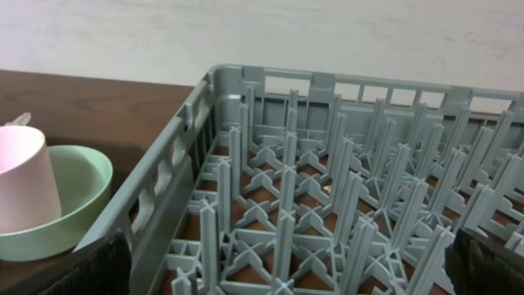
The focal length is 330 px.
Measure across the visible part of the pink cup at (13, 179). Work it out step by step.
Actual span ≈ 8.8 cm
Endpoints: (13, 126), (13, 231)
Apparent span = 231 − 126 = 105 px
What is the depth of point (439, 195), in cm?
33.6
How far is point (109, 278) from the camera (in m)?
0.086
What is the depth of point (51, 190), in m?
0.272
